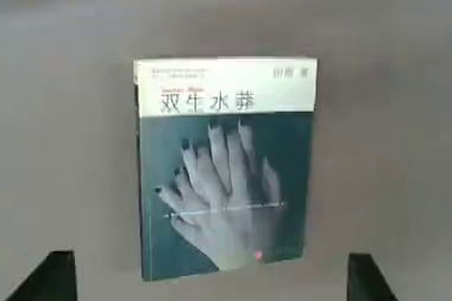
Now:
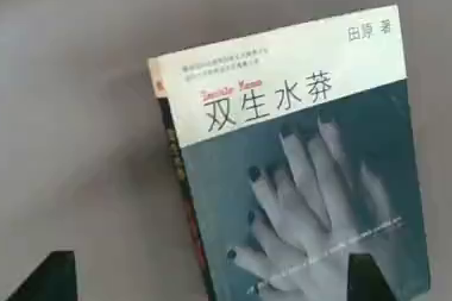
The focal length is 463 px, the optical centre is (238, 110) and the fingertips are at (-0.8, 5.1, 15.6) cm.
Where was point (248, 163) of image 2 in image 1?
[182, 137]
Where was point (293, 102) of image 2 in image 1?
[222, 107]
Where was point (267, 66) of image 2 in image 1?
[209, 80]
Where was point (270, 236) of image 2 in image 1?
[187, 186]
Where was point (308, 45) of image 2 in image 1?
[242, 74]
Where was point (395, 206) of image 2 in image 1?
[284, 194]
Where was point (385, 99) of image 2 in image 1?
[294, 121]
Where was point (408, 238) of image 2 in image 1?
[290, 218]
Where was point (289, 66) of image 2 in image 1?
[225, 83]
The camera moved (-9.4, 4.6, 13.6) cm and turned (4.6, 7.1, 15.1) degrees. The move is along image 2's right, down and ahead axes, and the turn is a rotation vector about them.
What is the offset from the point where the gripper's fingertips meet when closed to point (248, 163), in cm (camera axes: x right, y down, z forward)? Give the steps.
Match in image 1: (182, 137)
Lens distortion: small
With the camera's turn undone = (182, 137) rotated by (-4.6, -7.1, -15.1) degrees = (137, 197)
Parallax in x = 137 - 248 = -111 px
Pixels from centre = 137 - 238 = -101 px
Depth = (focal length × move right - pixels from centre × move ahead) / parallax = (463 × (-9.4) - (-101) × 13.6) / (-111) = (-4352.2 - (-1373.6)) / (-111) = -2978.6 / (-111) = 26.8 cm
Right of the camera = (x - centre x) × depth / focal length = (248 - 238) × 26.8 / 463 = 0.6 cm
Down from the camera = (y - centre y) × depth / focal length = (163 - 110) × 26.8 / 463 = 3.1 cm
From the fingertips = (right, down, depth) - fingertips = (0.6, 3.1, 26.8) - (-0.8, 5.1, 15.6) = (1.4, -2.0, 11.2) cm
If I closed now, would that point be between the fingertips? no
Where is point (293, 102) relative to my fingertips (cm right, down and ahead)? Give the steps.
Match in image 1: (222, 107)
Lens distortion: small
With the camera's turn undone = (222, 107) rotated by (-4.6, -7.1, -15.1) degrees = (169, 156)
Parallax in x = 169 - 293 = -124 px
Pixels from centre = 169 - 238 = -69 px
Depth = (focal length × move right - pixels from centre × move ahead) / parallax = (463 × (-9.4) - (-69) × 13.6) / (-124) = (-4352.2 - (-938.4)) / (-124) = -3413.8 / (-124) = 27.5 cm
Right of the camera = (x - centre x) × depth / focal length = (293 - 238) × 27.5 / 463 = 3.3 cm
Down from the camera = (y - centre y) × depth / focal length = (102 - 110) × 27.5 / 463 = -0.5 cm
From the fingertips = (right, down, depth) - fingertips = (3.3, -0.5, 27.5) - (-0.8, 5.1, 15.6) = (4.1, -5.6, 11.9) cm
If I closed now, would that point be between the fingertips? no
